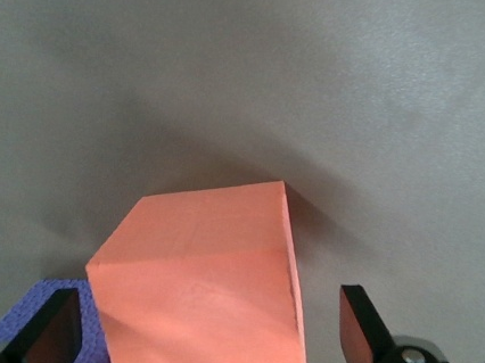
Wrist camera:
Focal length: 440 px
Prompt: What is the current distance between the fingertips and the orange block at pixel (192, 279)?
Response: 33mm.

